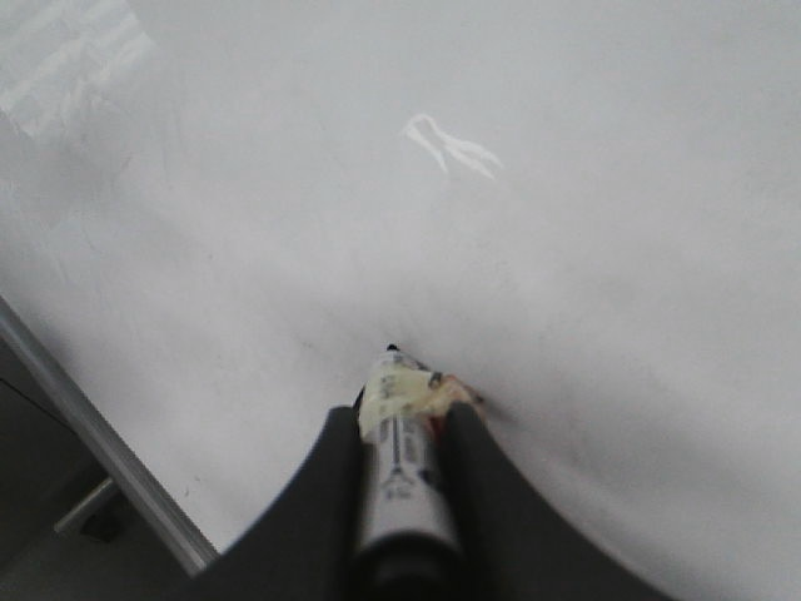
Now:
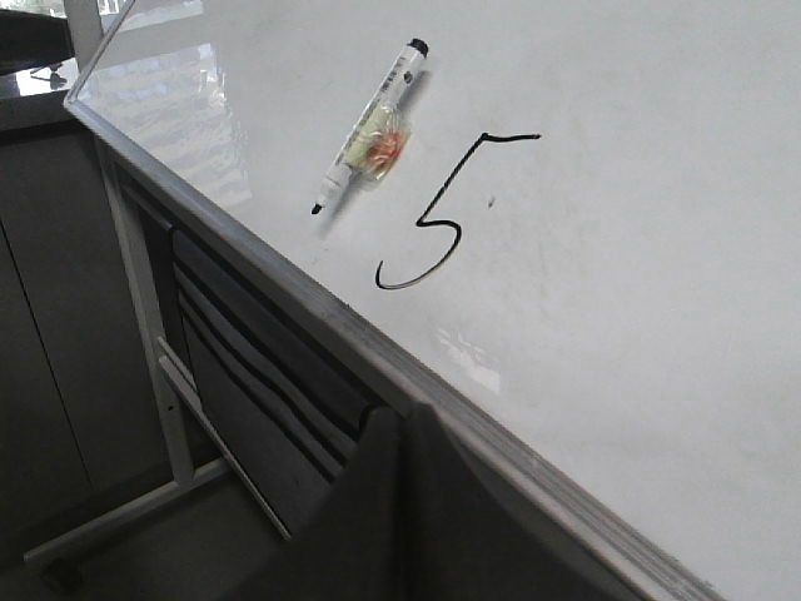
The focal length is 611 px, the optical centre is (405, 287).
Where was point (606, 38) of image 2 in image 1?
[598, 179]
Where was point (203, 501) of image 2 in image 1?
hidden
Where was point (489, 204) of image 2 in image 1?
hidden
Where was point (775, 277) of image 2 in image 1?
out of view
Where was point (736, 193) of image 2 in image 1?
out of view
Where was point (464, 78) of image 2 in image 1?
[336, 204]
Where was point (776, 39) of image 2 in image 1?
out of view
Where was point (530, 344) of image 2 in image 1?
out of view
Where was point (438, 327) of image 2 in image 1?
out of view
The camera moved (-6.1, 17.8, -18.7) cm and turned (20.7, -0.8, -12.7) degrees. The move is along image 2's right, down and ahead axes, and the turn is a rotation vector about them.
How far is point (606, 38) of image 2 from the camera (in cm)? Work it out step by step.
Same point in image 1: (598, 179)
Lens distortion: small
Without the rotation = (598, 179) rotated by (-20.7, 0.8, 12.7) degrees = (605, 448)
Disparity in y = 448 − 38 = 410 px
Pixels from centre = 448 − 287 = 161 px
Depth = (focal length × move down − pixels from centre × move ahead) / disparity = (611 × 17.8 − 161 × (-18.7)) / 410 = (10875.8 − (-3010.7)) / 410 = 13886.5 / 410 = 33.9 cm
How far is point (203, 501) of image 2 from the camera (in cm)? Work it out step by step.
Same point in image 1: hidden, so can't triangulate
Estimated depth ≈ 133.2 cm
